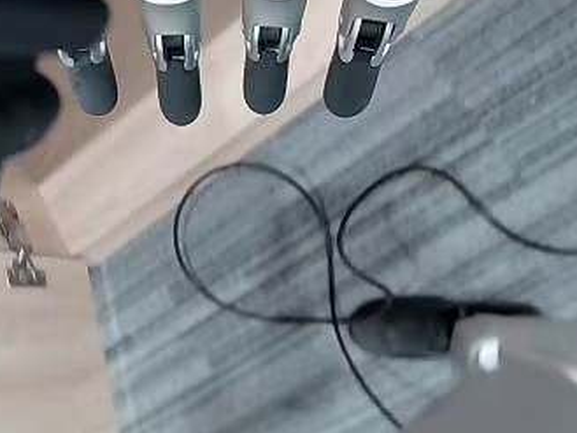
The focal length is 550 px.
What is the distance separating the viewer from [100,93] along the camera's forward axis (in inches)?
6.21

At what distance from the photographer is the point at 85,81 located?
148 millimetres

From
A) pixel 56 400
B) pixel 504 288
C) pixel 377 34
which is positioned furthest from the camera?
pixel 504 288

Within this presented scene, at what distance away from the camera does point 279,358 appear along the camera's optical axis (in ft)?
2.16

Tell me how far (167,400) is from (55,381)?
18.0 cm

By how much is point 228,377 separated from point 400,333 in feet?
0.67

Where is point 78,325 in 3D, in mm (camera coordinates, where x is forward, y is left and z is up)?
(611, 244, -128)

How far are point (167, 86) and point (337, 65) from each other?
53mm

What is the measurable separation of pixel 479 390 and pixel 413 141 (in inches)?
14.95

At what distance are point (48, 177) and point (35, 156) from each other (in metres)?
0.04

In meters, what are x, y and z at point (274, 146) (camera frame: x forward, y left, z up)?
(0.690, 0.018, 0.085)

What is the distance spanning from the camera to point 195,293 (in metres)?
0.69

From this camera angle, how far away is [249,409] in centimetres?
66.0

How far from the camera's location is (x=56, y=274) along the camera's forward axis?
0.60m

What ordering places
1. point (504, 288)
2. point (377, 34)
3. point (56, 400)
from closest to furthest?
point (377, 34) → point (56, 400) → point (504, 288)

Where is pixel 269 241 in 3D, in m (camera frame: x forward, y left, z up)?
(0.679, 0.024, -0.030)

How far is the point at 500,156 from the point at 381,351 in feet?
0.77

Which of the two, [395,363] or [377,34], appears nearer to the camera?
[377,34]

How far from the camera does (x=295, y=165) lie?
2.236ft

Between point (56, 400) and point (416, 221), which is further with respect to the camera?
point (416, 221)

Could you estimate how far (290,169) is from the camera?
683 mm

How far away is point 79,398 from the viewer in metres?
0.57
